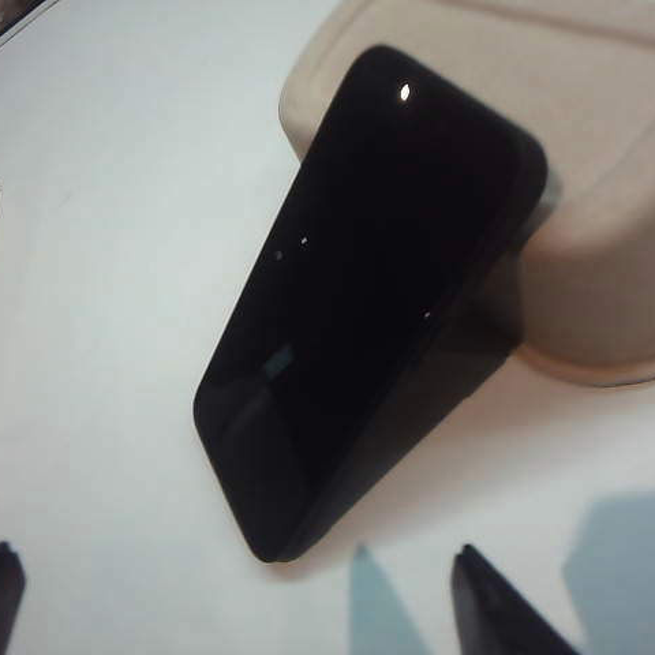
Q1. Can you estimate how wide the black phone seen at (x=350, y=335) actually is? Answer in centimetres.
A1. 8.8

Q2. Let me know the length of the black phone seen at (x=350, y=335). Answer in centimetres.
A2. 16.2

